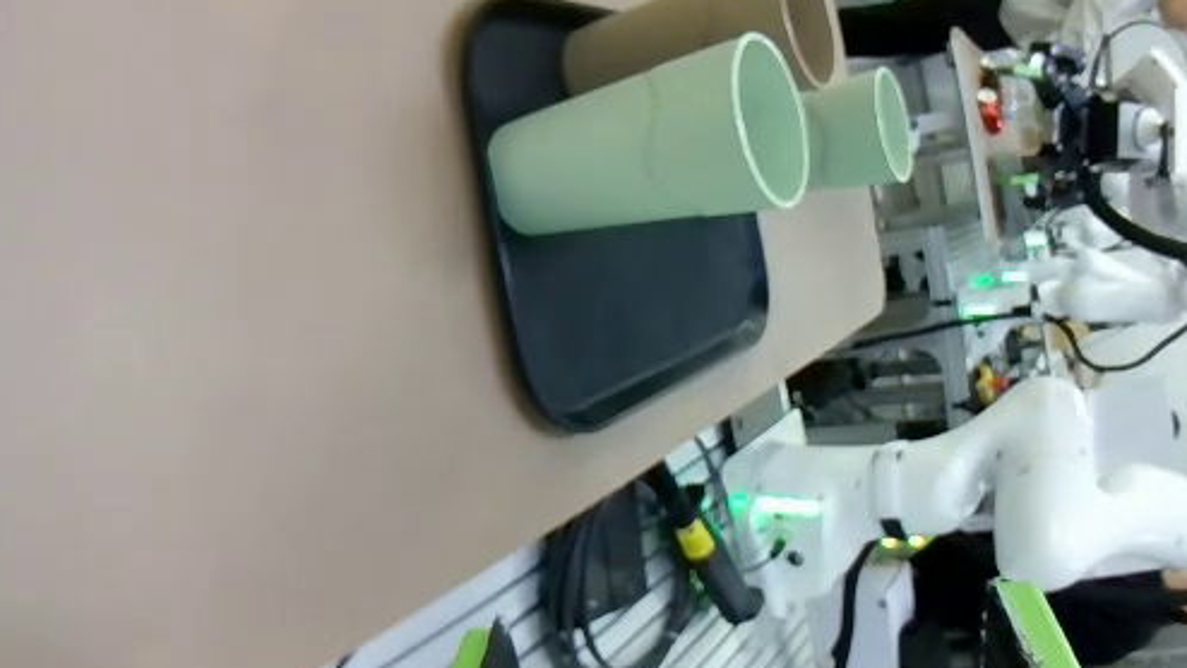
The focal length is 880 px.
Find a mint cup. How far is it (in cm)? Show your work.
Pixel: (861, 126)
Edge pixels: (855, 77), (862, 185)
Size in pixels = sqrt((862 - 855)^2 + (185 - 77)^2) = 108 px
True size: about 7.9 cm
Depth = focal length * true size / size in pixels = 880 * 7.9 / 108 = 64.4 cm
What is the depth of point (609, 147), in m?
0.419
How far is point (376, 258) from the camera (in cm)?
39.1
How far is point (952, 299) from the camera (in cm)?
247.2
